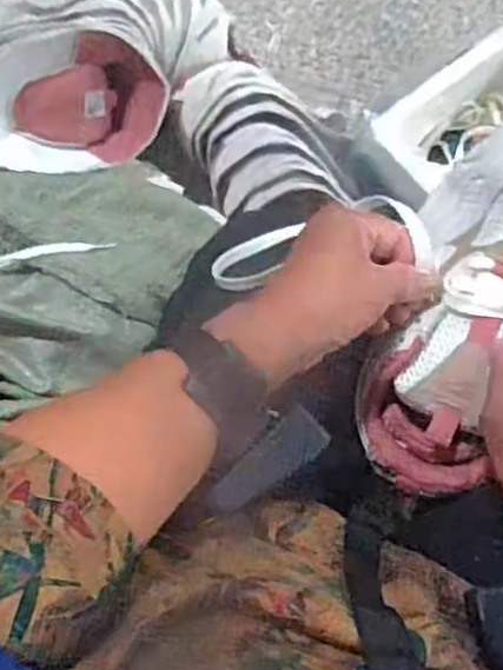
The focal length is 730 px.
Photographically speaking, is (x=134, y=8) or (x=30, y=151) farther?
(x=134, y=8)

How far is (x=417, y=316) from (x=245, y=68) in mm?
525

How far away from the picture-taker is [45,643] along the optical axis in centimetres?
28.3

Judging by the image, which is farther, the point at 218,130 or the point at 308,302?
the point at 218,130

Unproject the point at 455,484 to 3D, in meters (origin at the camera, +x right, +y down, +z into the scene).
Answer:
(0.123, 0.090, 0.437)

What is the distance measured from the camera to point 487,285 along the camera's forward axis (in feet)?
1.444

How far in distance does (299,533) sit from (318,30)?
82.9cm

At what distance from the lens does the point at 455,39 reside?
3.376 ft

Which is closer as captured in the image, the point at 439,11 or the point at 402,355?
the point at 402,355

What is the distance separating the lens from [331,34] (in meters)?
1.038

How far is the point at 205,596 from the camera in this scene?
1.029 feet

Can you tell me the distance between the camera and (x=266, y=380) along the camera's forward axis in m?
0.373

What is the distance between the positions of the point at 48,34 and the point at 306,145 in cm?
29.1

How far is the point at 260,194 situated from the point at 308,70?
0.290 m

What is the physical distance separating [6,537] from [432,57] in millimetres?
932

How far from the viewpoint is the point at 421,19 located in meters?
1.048

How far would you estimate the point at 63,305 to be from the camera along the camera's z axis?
0.637m

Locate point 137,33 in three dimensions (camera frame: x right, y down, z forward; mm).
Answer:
(-130, -343, 854)

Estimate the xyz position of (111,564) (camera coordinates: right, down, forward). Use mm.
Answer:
(-63, 103, 322)

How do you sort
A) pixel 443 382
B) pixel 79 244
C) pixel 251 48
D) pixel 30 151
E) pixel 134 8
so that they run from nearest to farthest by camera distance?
pixel 443 382
pixel 79 244
pixel 30 151
pixel 134 8
pixel 251 48

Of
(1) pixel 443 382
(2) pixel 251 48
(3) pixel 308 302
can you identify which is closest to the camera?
(3) pixel 308 302

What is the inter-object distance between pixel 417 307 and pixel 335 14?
0.741 metres

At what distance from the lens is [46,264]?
25.69 inches
